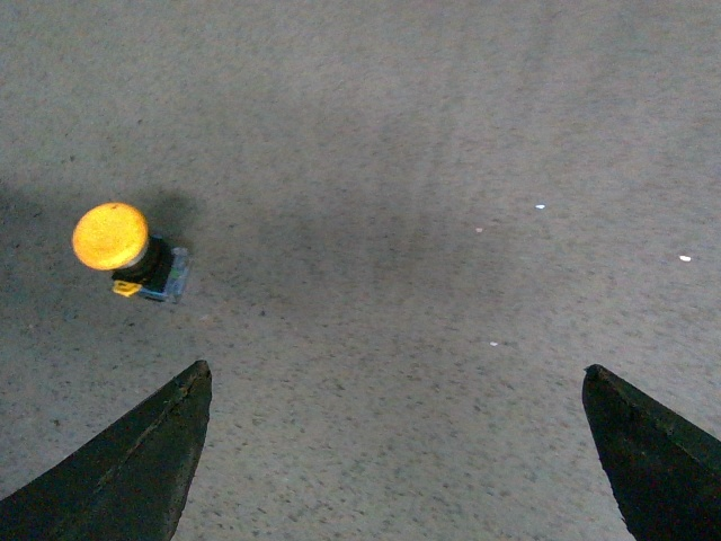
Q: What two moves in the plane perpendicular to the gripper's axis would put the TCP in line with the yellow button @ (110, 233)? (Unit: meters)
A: 0.141 left, 0.029 down
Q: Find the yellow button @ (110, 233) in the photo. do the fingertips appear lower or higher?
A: Lower.
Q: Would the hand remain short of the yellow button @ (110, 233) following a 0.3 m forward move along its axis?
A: No.
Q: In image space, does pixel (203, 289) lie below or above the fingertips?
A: Above.
